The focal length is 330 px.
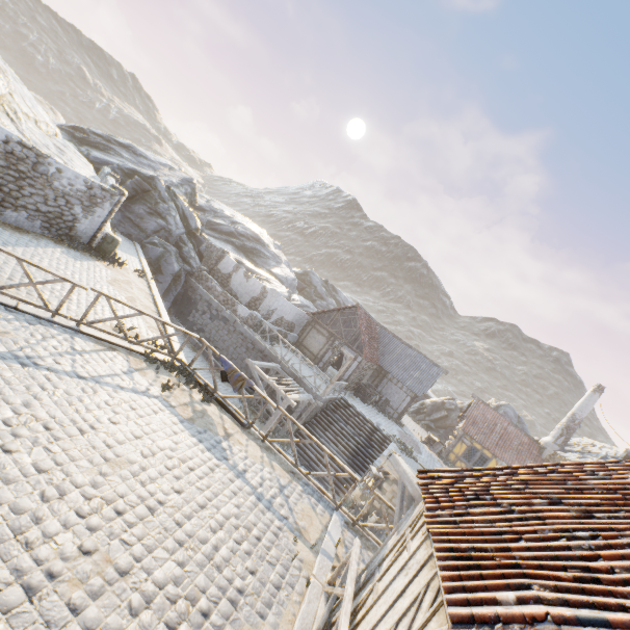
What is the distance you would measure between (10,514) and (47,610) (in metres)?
1.33

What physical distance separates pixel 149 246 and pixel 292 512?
2015 centimetres

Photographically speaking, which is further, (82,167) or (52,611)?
(82,167)

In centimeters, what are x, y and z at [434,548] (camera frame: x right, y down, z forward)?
(152, 298, 431)

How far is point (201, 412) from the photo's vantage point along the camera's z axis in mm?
9593

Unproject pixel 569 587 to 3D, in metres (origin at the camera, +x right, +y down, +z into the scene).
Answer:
(2.54, 2.73, 3.41)

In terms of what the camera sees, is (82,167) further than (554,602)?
Yes

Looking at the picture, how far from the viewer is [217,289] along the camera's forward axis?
960 inches

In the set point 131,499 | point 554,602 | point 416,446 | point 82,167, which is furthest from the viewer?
point 416,446

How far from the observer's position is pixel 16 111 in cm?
1648

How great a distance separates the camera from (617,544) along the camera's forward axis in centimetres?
398

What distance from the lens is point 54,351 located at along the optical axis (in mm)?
7689

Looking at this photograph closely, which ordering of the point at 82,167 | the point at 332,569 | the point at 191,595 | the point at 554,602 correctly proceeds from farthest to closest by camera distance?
1. the point at 82,167
2. the point at 332,569
3. the point at 191,595
4. the point at 554,602

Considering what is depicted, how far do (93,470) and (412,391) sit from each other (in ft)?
83.6

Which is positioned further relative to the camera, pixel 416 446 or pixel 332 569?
pixel 416 446

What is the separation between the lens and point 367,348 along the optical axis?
25.5m

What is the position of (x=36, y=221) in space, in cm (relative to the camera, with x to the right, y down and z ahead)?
(-1096, -366, 1293)

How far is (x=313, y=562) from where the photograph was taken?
729 cm

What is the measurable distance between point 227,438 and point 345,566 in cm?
431

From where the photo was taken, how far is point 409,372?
2909 centimetres

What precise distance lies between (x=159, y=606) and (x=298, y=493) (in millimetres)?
5055

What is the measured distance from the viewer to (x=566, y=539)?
422 cm

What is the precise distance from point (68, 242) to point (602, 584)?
59.3ft
